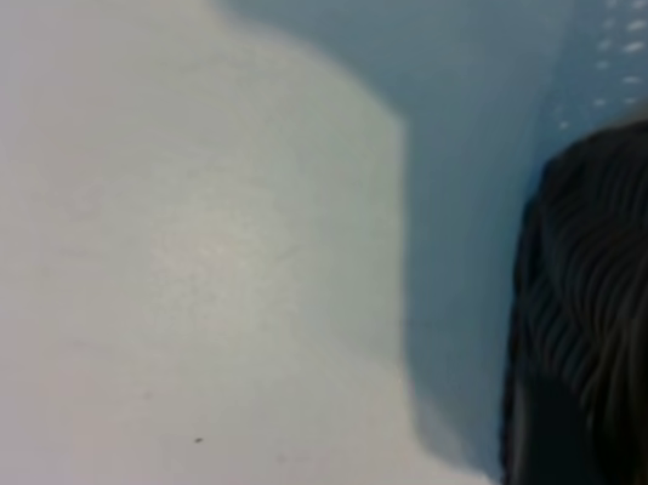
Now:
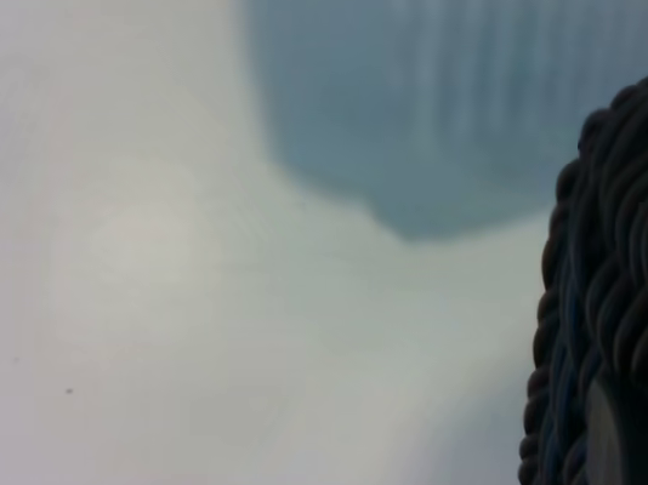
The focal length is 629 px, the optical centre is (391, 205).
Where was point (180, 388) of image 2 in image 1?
[291, 455]
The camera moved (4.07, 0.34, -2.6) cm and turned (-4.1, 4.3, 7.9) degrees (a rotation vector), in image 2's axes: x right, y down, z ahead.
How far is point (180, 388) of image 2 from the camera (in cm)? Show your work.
In image 1: (291, 455)
Lens distortion: small
Corrected for the turn = (291, 455) rotated by (4.1, -4.3, -7.9) degrees = (277, 421)
Disparity in x = 277 - 180 = 97 px
Pixels from centre = 277 - 391 = -114 px
Depth = (focal length * move right - pixels from centre * move ahead) / disparity = (629 * 4.07 - (-114) * (-2.6)) / 97 = (2560.03 - 296.4) / 97 = 2263.63 / 97 = 23.3 cm
